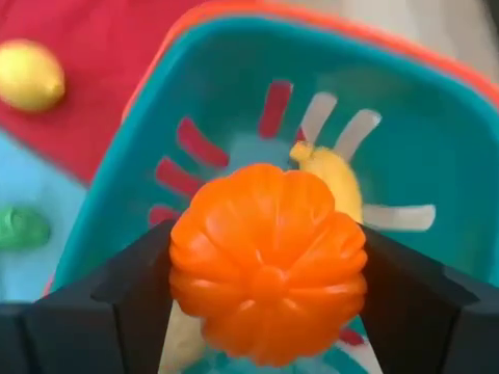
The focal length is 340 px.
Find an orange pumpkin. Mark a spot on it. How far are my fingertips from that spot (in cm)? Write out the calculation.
Where the fingertips would meet: pixel (256, 244), depth ~ 10.9 cm
Orange pumpkin: pixel (266, 264), depth ~ 8.3 cm
Ahead = object depth - fingertip depth = 8.3 - 10.9 = -2.6 cm
Right of the fingertips ~ 0.0 cm
Down from the fingertips ~ 0.0 cm
Distance = sqrt(ahead**2 + right**2 + down**2) = sqrt((-2.6)**2 + 0.0**2 + 0.0**2) = 2.6 cm
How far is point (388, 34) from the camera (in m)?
0.25
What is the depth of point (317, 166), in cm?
20.9
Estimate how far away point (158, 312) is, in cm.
9.3
